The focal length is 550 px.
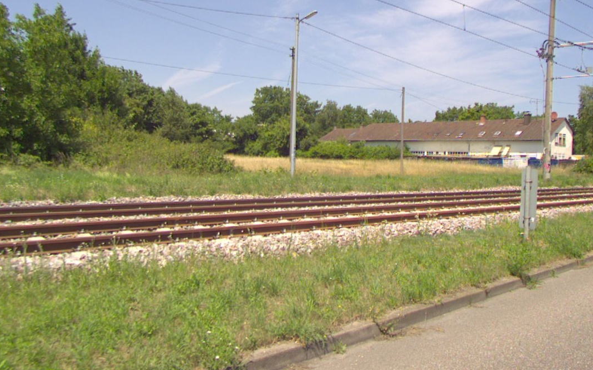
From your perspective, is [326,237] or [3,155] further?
[3,155]

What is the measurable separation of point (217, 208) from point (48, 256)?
646cm

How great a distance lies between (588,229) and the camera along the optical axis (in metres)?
11.2

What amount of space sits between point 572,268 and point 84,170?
19811mm

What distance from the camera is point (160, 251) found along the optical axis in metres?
6.03

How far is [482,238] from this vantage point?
29.8 ft

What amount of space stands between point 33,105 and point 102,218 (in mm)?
20027

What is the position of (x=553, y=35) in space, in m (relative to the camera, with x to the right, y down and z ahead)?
(14.22, -7.96, 30.54)

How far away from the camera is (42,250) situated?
6099 mm

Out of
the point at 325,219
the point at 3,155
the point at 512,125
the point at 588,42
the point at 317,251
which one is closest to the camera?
the point at 317,251

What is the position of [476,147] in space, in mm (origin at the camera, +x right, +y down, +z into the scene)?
(24119, -4856, 74307)

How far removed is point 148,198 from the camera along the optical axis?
42.4 feet

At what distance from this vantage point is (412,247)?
25.9 ft

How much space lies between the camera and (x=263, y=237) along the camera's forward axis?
26.0 feet

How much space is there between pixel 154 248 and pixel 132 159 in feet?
76.0

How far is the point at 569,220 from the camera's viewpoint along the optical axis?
479 inches

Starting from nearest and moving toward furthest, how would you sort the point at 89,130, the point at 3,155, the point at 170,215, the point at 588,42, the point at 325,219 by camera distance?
the point at 325,219, the point at 170,215, the point at 3,155, the point at 588,42, the point at 89,130

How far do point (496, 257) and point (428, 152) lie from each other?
73.8 metres

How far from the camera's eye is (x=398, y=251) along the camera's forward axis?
767 centimetres

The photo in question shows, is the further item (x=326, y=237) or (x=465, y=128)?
(x=465, y=128)

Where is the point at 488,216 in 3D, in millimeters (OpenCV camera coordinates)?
(4207, 668, 12208)

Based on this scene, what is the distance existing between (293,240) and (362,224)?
107 inches

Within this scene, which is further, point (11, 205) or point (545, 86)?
point (545, 86)
